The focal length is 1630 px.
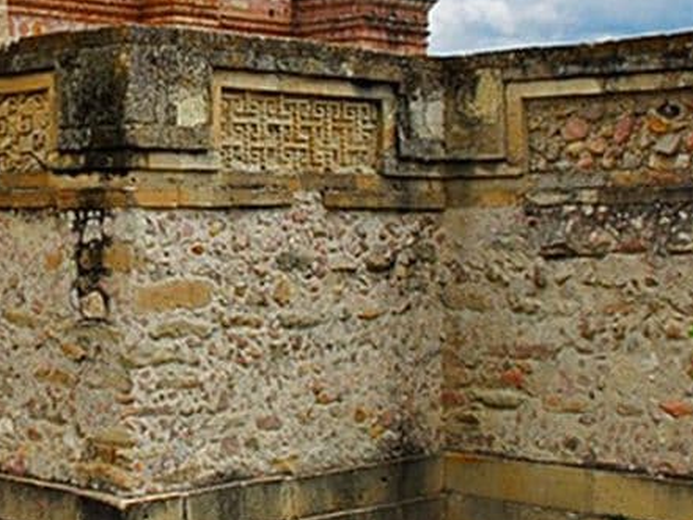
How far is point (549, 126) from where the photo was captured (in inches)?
382

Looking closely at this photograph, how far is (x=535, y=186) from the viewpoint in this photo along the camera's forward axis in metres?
9.75

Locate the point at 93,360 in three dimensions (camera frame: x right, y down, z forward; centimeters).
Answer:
(-131, 52, 842)

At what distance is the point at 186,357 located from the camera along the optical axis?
8566 millimetres

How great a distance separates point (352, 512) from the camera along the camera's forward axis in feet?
31.3

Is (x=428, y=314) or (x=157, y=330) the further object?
(x=428, y=314)

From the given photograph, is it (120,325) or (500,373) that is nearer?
(120,325)

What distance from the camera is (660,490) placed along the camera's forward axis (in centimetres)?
921

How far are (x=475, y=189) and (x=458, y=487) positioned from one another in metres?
1.81

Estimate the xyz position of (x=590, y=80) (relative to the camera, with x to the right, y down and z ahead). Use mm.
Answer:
(1368, -1019, 9441)

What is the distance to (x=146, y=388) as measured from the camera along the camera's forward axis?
8.35 m

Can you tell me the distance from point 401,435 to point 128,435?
2.25 metres

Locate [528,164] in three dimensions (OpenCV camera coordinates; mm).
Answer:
(1061, -568, 9789)

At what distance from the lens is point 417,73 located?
390 inches

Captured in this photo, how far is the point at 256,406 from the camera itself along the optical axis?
29.5 ft

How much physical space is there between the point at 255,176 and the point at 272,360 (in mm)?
1026

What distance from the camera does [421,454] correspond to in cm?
1010

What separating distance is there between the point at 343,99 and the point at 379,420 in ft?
6.25

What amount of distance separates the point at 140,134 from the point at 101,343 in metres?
1.10

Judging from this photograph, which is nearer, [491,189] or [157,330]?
[157,330]

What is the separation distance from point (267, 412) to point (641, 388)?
2.06 m
